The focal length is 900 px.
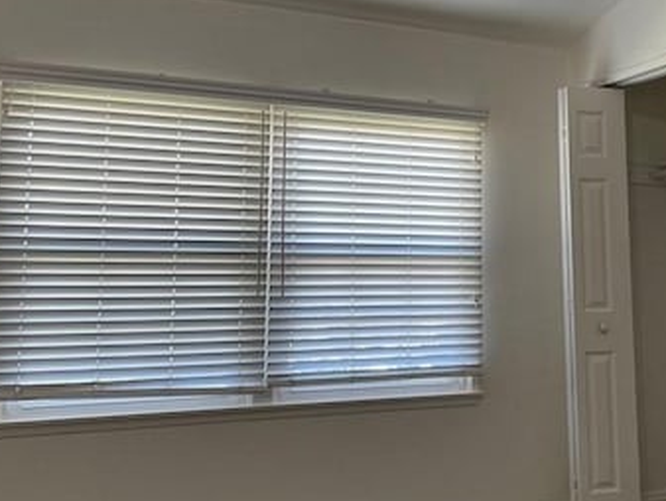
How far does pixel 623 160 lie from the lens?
14.4 feet

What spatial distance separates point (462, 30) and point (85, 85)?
1.86m

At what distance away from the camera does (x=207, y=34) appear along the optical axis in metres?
4.12

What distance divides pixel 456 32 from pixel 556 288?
4.76 ft

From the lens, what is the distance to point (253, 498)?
13.5ft

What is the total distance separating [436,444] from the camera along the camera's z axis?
14.4 feet

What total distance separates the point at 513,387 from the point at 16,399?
2300mm

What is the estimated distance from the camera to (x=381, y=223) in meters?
4.36

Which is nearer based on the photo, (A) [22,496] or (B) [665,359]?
(A) [22,496]

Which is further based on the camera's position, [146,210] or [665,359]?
[665,359]

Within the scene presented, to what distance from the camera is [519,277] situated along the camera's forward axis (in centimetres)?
462

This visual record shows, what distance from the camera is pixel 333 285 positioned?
14.0ft

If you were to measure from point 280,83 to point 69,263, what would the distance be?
4.00 ft

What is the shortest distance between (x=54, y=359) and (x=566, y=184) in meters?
2.42

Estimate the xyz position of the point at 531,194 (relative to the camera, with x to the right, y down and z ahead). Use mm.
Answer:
(1049, -296, 4676)

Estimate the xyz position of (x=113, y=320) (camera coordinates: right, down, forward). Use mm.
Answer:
(-905, 283, 3925)

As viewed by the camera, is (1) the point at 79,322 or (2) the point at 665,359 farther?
(2) the point at 665,359

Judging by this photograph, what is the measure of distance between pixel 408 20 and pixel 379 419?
195cm

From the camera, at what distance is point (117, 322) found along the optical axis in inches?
155

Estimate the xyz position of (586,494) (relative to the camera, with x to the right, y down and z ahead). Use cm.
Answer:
(121, 116, 428)

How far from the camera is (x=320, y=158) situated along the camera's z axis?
4264 mm
